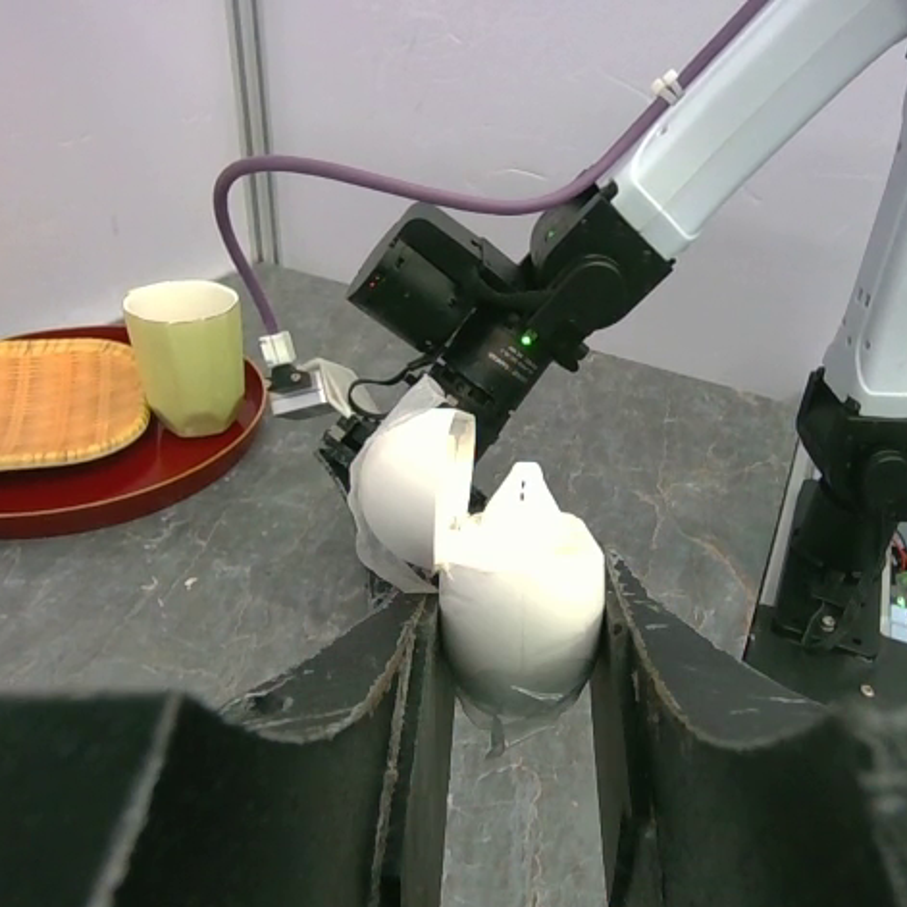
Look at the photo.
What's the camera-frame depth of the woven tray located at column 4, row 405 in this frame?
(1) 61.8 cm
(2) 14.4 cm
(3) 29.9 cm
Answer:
(1)
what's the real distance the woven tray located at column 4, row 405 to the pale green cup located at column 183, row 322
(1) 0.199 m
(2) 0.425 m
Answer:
(1)
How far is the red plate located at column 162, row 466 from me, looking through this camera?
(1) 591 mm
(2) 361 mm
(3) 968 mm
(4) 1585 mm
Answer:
(1)
